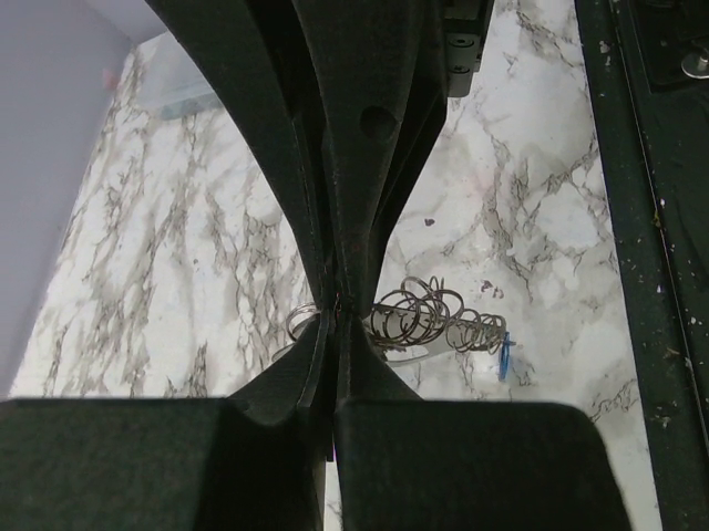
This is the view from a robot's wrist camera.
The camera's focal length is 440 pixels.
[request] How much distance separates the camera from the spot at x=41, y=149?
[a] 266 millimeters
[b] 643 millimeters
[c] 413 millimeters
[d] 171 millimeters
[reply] [b]
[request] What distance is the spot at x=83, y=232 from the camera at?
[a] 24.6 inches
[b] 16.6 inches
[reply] [a]
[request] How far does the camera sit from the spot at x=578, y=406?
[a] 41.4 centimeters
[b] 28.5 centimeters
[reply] [b]
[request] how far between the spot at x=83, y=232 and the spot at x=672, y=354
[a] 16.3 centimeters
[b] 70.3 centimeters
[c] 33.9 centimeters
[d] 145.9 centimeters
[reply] [b]
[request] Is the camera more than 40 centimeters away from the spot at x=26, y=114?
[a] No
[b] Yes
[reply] [b]
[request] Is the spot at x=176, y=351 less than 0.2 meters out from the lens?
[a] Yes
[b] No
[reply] [b]
